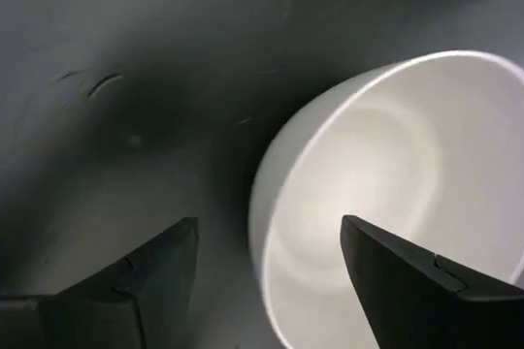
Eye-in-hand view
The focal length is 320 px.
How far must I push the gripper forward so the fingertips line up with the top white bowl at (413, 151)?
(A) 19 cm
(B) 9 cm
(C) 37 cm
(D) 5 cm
B
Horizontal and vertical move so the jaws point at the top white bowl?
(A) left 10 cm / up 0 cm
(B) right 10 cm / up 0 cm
B
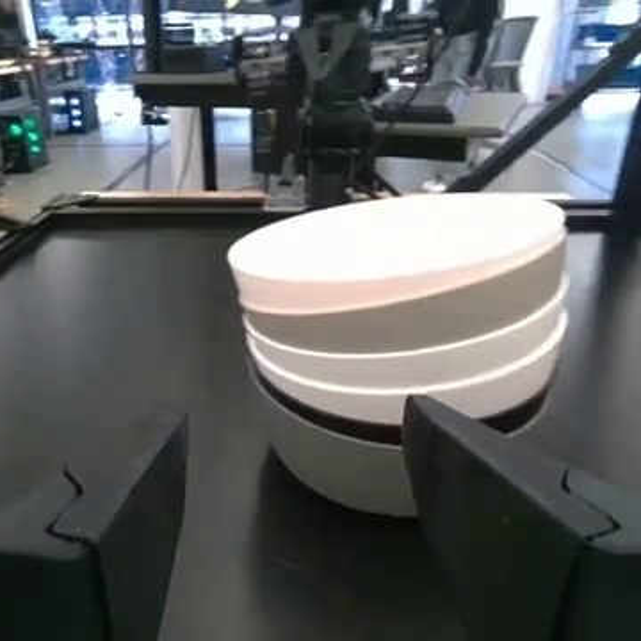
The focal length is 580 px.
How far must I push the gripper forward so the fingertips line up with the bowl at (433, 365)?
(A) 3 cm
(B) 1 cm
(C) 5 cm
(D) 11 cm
D
